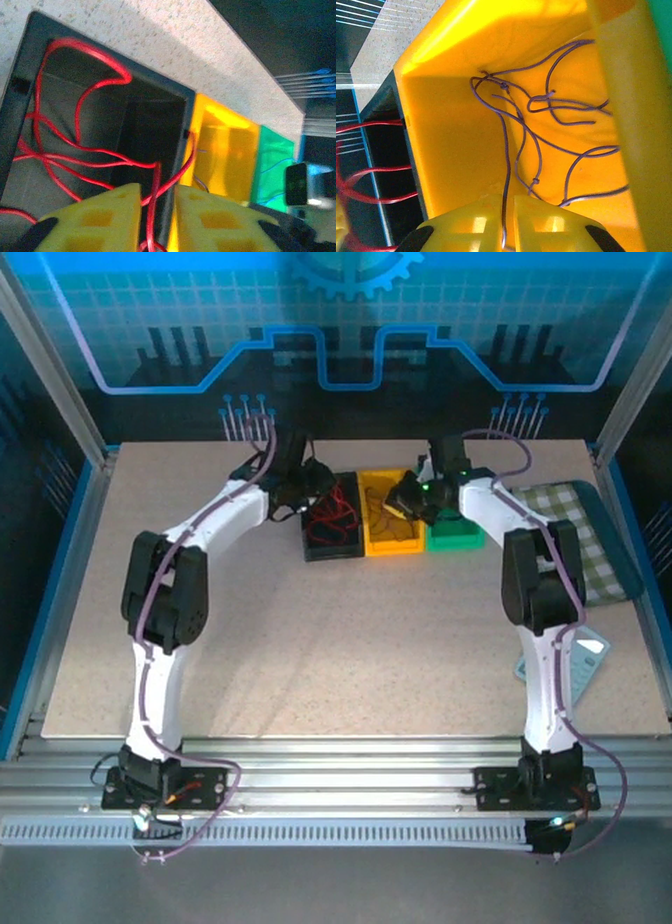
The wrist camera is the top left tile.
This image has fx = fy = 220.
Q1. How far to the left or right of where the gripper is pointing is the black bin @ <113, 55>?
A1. 1.0 inches left, roughly.

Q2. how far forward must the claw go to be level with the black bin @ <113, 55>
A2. Around 2.5 inches forward.

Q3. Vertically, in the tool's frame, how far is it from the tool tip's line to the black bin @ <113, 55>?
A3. Should be 1.8 inches up.

